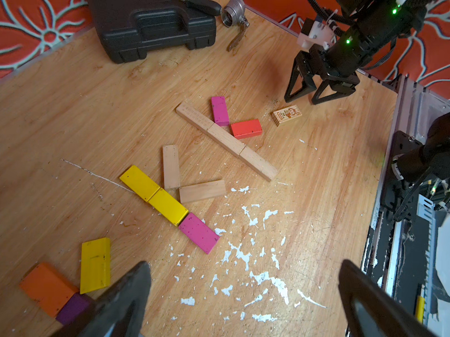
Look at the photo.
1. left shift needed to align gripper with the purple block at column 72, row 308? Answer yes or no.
Yes
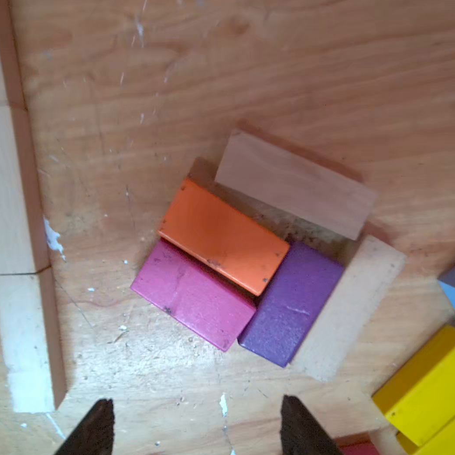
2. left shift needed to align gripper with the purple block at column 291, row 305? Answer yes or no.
No
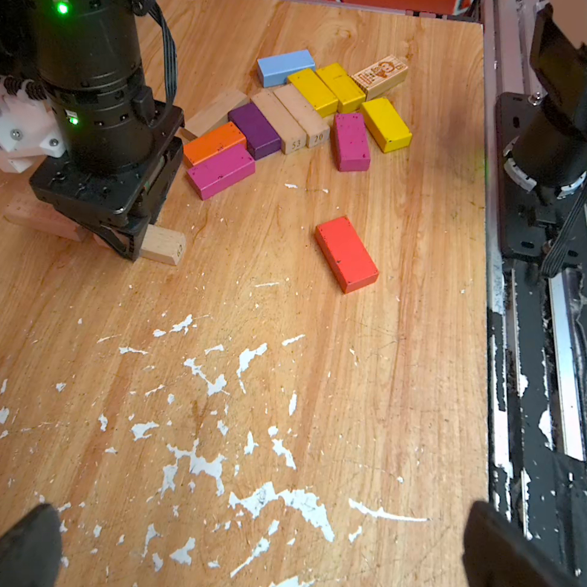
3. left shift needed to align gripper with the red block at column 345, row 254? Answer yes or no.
No
